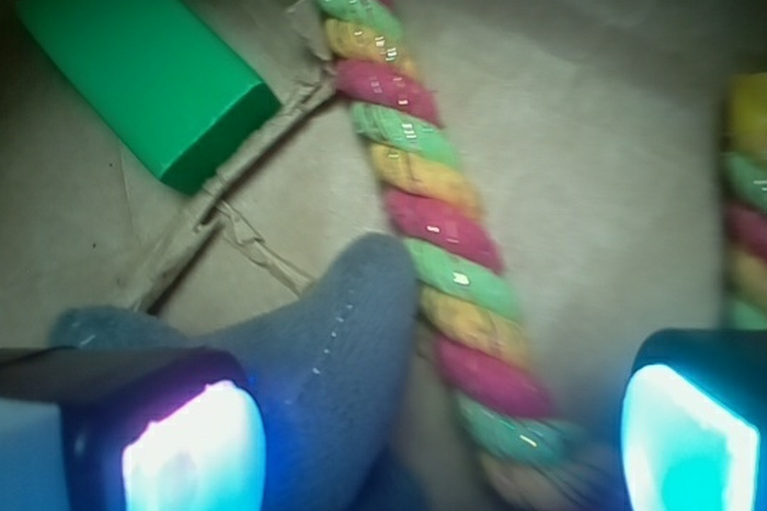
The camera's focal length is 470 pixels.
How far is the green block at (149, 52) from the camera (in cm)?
10.0
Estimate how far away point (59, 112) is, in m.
0.11
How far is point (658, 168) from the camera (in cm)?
10.4
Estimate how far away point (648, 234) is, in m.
0.10
